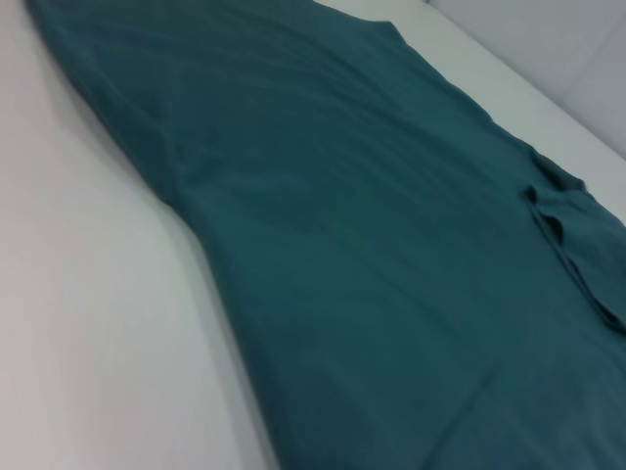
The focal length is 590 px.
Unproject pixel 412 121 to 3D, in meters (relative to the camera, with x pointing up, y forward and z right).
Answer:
(0.113, 0.574, 0.102)

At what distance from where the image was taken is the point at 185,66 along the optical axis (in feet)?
1.441

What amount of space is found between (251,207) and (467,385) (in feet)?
0.472

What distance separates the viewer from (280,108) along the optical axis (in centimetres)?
46.0

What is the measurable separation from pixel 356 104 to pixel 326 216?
0.736 feet

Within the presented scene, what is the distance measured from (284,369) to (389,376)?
53 millimetres

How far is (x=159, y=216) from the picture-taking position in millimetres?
290

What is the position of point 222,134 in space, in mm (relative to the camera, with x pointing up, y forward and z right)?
(67, 380, -53)

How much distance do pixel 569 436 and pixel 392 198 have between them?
19.1 centimetres

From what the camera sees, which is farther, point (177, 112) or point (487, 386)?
point (177, 112)

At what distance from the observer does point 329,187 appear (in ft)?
1.280

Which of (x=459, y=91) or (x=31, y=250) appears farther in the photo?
(x=459, y=91)

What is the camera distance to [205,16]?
0.548m

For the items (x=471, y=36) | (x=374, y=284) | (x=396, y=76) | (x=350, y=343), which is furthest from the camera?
(x=471, y=36)

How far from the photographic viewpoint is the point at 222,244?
28.7 cm

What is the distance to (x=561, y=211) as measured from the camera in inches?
21.25

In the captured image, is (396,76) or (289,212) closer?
(289,212)

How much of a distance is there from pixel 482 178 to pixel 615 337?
0.183 meters

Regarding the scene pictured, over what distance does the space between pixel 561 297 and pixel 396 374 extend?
204 mm

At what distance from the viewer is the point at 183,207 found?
29.8 centimetres

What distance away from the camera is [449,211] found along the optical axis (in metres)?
0.450

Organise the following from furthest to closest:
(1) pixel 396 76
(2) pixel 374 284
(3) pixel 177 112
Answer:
(1) pixel 396 76 > (3) pixel 177 112 > (2) pixel 374 284

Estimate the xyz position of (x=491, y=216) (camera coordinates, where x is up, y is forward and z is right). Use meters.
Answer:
(0.018, 0.478, 0.148)
